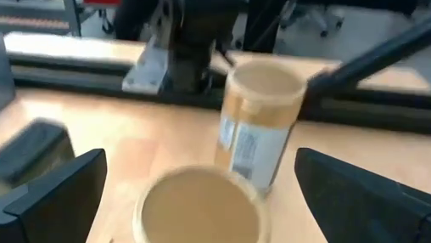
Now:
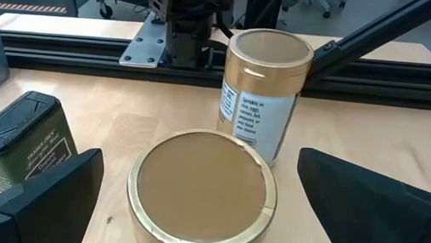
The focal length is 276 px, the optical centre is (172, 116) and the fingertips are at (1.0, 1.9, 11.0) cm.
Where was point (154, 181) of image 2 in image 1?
[158, 213]
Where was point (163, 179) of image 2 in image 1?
[164, 215]
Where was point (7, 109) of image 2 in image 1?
[17, 136]
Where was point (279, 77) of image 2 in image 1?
[274, 109]
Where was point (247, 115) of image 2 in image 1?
[244, 145]
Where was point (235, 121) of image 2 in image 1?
[233, 150]
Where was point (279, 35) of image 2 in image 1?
[274, 70]
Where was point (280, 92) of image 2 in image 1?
[275, 123]
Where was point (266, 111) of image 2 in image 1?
[262, 141]
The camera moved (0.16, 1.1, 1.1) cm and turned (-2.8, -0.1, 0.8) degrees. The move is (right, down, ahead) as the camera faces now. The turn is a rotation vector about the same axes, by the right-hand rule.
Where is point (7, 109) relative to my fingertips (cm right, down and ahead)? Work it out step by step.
In image 1: (17, 136)
Lens distortion: small
Without the rotation = (17, 136) rotated by (2.8, 0.1, -0.8) degrees = (18, 125)
Parallax in y = 125 - 109 = 16 px
Pixels from centre = 125 - 116 = 9 px
Depth = (focal length × move down - pixels from centre × move ahead) / parallax = (276 × 1.1 - 9 × 1.1) / 16 = (303.6 - 9.9) / 16 = 293.7 / 16 = 18.4 cm
Right of the camera ≈ -11.2 cm
Down from the camera ≈ -0.5 cm
Offset = (right, down, depth) - fingertips = (-11.2, -0.5, 18.4) - (1.0, 1.9, 11.0) = (-12.2, -2.4, 7.4) cm
Between the fingers? no
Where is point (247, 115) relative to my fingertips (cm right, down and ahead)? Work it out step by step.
In image 1: (244, 145)
Lens distortion: small
Without the rotation = (244, 145) rotated by (2.8, 0.1, -0.8) degrees = (245, 130)
Parallax in y = 130 - 115 = 15 px
Pixels from centre = 130 - 116 = 14 px
Depth = (focal length × move down - pixels from centre × move ahead) / parallax = (276 × 1.1 - 14 × 1.1) / 15 = (303.6 - 15.4) / 15 = 288.2 / 15 = 19.2 cm
Right of the camera = (x - centre x) × depth / focal length = (247 - 172) × 19.2 / 276 = 5.2 cm
Down from the camera = (y - centre y) × depth / focal length = (115 - 116) × 19.2 / 276 = -0.1 cm
Offset = (right, down, depth) - fingertips = (5.2, -0.1, 19.2) - (1.0, 1.9, 11.0) = (4.2, -2.0, 8.2) cm
Between the fingers? no
